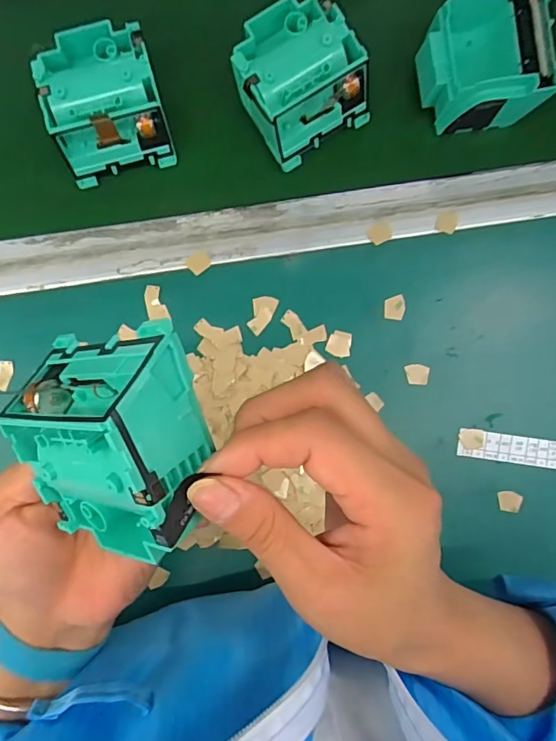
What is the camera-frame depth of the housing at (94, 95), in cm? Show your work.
Edges: (75, 27), (116, 175)
Actual span across the view ≈ 10.4 cm
Span in the image = sqrt((116 - 75)^2 + (175 - 27)^2) = 154 px
Focal length ≈ 510 px
Depth = focal length * actual span / span in the image = 510 * 10.4 / 154 = 34.4 cm
